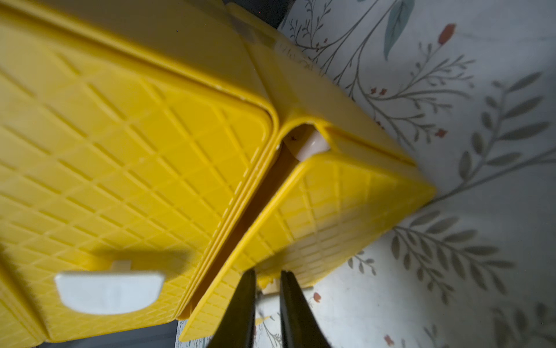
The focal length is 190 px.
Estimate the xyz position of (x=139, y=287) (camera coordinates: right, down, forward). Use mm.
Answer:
(-54, 46, 82)

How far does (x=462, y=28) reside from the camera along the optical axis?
87 mm

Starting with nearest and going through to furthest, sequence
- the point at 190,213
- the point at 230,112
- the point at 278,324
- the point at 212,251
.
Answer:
the point at 230,112 → the point at 190,213 → the point at 212,251 → the point at 278,324

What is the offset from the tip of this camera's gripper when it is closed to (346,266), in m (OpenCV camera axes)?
(0.045, 0.002, 0.020)

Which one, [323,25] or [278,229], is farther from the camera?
[323,25]

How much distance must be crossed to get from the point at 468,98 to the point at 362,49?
0.07 m

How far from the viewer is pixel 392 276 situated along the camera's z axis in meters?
0.09

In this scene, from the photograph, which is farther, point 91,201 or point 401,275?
point 401,275

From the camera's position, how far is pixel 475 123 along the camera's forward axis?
78mm

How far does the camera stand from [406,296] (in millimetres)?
88

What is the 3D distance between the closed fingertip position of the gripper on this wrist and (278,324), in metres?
0.10

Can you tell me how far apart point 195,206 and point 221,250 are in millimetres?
38

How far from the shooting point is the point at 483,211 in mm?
72

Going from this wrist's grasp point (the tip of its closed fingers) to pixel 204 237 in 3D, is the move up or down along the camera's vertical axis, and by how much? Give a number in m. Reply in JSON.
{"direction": "up", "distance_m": 0.024}

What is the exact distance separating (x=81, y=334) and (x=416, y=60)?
25.4cm

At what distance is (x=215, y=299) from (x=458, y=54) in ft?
0.53

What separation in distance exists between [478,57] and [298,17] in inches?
7.43

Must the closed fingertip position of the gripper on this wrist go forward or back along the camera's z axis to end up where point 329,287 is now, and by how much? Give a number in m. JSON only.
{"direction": "forward", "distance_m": 0.028}

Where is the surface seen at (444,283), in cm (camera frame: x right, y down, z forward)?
(7.0, 4.2, 7.8)

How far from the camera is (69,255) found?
71 mm

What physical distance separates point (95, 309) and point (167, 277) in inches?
1.12

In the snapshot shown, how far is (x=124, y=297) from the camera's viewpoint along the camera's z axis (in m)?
0.08

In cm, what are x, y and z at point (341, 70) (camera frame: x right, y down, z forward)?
(5.5, -7.0, 14.8)

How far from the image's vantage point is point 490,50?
0.08m

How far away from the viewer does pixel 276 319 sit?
16.6 cm

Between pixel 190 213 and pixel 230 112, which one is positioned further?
pixel 190 213

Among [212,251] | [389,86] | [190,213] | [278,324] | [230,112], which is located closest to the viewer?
[230,112]
